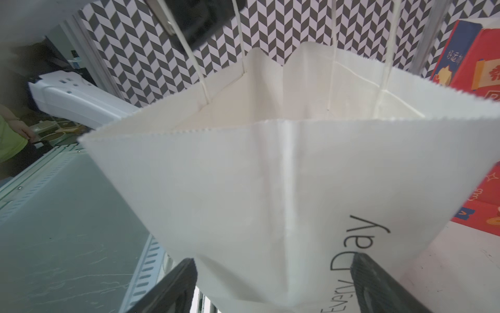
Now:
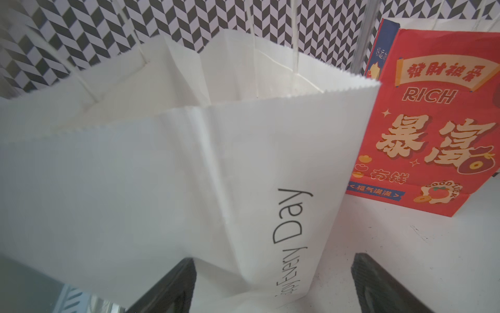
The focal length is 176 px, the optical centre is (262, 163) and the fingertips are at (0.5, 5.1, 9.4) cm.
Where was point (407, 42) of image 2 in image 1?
[491, 42]
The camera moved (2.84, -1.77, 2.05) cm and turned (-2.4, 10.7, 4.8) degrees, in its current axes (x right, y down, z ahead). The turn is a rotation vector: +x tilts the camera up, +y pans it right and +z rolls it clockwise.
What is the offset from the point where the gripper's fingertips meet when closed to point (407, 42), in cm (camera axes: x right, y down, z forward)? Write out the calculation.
Match in image 1: (491, 42)
Lens distortion: small
With the camera's turn undone = (491, 42) rotated by (2.4, -10.7, -4.8) degrees = (415, 40)
Parallax in x = 415 - 407 = 8 px, too small to triangulate
Estimated depth ≈ 20.3 cm
Right of the camera ≈ 16.7 cm
Down from the camera ≈ -13.2 cm
From the fingertips = (right, down, depth) - fingertips = (16.7, -13.2, 20.3) - (0.5, 5.1, 9.4) = (16.2, -18.3, 10.9) cm
Between the fingers? no
